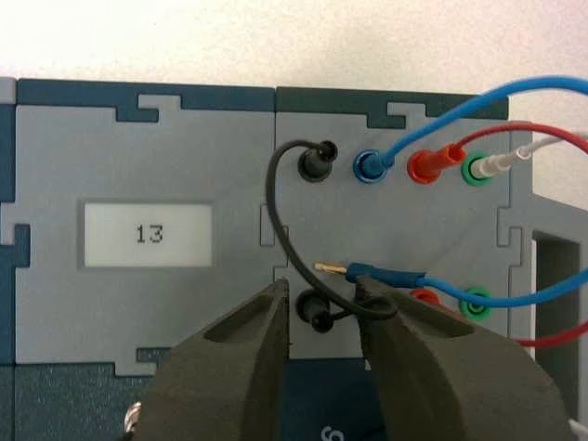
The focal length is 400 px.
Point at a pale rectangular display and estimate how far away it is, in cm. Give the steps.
Pixel: (139, 236)
Edge pixels: (84, 235), (211, 235)
Span in the image = 211 − 84 = 127 px
Physical span ≈ 4.9 cm
Depth = focal length × physical span / span in the image = 400 × 4.9 / 127 = 15.4 cm
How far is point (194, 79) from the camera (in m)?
0.243
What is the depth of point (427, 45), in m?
0.256
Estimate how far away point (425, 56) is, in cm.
25.6
